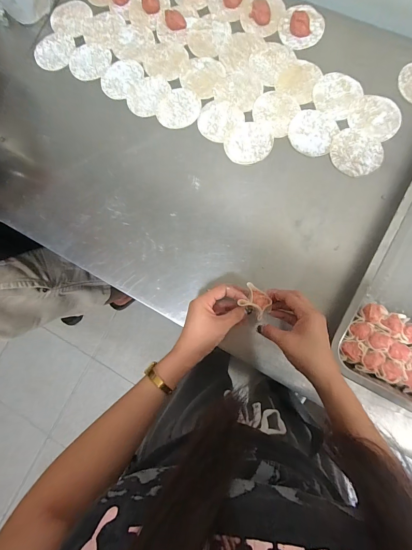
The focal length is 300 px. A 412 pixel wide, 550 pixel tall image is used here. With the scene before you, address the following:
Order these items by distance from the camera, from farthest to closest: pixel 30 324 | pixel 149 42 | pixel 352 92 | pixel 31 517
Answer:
pixel 30 324 > pixel 149 42 > pixel 352 92 > pixel 31 517

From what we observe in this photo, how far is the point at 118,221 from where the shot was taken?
0.530 metres

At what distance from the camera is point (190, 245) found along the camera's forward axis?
508mm

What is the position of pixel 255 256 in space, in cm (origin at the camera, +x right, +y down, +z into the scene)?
(8.2, -3.0, 48.8)

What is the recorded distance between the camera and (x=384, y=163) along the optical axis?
0.475 m

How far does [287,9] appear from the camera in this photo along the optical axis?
53.1 cm

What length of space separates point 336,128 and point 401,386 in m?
0.411

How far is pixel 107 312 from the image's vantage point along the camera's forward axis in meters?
1.333

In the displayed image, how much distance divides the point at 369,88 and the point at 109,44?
0.477 metres

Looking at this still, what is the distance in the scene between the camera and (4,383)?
1319 mm

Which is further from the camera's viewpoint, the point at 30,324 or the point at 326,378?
the point at 30,324

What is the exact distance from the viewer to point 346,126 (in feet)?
1.601

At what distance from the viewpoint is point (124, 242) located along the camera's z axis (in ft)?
1.713

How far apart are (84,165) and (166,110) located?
0.595 ft

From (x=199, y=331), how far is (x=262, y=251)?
0.179 m

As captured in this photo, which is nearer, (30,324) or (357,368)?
(357,368)

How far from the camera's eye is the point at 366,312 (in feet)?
1.387

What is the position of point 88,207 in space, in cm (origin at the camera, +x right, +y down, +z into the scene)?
(-21.6, -12.3, 54.2)

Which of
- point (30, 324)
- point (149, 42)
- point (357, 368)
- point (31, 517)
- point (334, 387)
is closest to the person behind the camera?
point (31, 517)

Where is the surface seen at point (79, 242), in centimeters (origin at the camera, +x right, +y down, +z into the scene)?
(-22.9, -5.9, 53.6)

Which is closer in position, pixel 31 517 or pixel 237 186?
pixel 31 517

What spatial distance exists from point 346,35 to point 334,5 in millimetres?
69

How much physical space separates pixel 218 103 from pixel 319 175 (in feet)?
0.714
